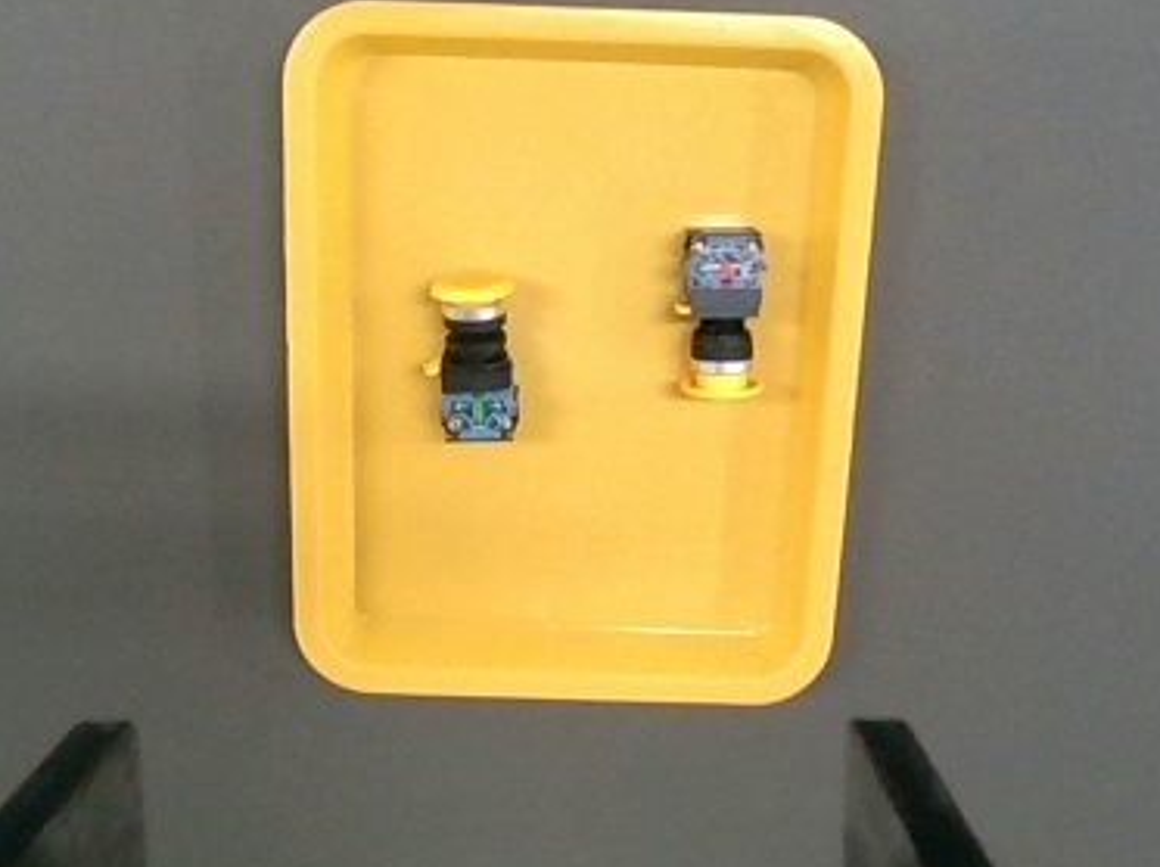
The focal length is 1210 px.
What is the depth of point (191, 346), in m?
0.590
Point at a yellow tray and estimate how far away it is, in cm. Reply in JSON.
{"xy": [573, 554], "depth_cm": 61.3}
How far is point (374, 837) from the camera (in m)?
0.653
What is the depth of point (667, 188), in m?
0.568
